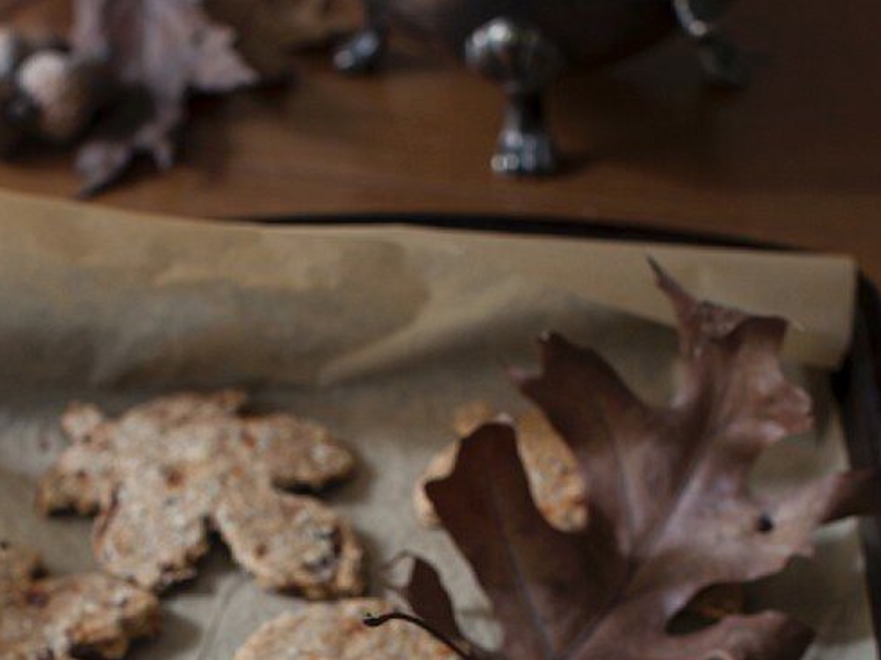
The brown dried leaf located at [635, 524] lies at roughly 683mm from the camera.
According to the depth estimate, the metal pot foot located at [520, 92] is 785mm from the camera.
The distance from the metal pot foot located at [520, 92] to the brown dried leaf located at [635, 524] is 156mm.
